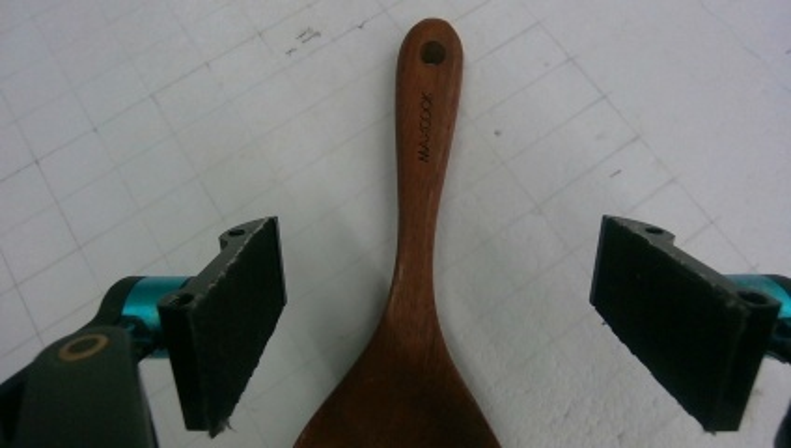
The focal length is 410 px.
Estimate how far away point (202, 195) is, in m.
0.14
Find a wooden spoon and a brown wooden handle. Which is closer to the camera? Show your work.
Wooden spoon: at (402, 404), depth ≈ 12.1 cm
Brown wooden handle: at (430, 56), depth ≈ 14.5 cm
Compare the depths: 12.1 < 14.5
Answer: wooden spoon
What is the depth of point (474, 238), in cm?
13.9
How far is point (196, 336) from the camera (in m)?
0.06
